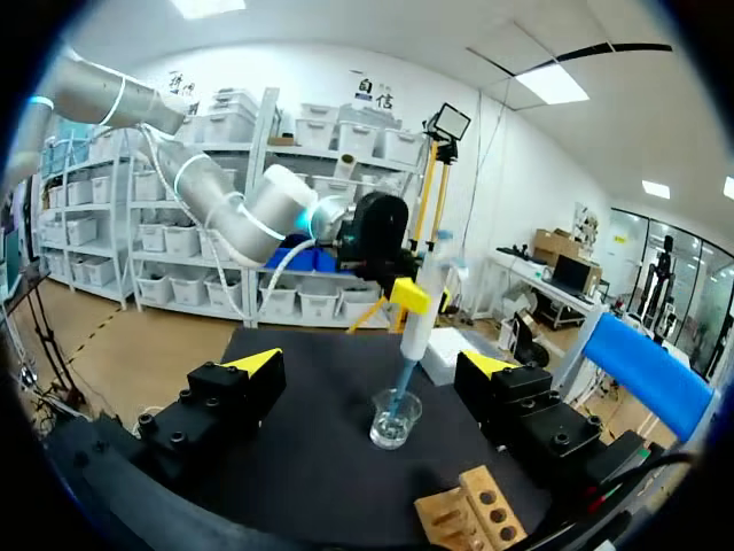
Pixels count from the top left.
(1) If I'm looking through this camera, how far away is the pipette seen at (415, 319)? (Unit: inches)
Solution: approximately 9.7 in
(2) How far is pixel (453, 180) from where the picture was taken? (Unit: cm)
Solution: approximately 227.2 cm
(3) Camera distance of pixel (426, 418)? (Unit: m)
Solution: approximately 0.362 m
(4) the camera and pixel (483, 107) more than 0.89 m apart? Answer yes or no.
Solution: yes
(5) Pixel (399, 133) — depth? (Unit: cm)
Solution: approximately 150.7 cm
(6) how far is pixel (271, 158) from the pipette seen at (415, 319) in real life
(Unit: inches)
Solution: approximately 74.7 in
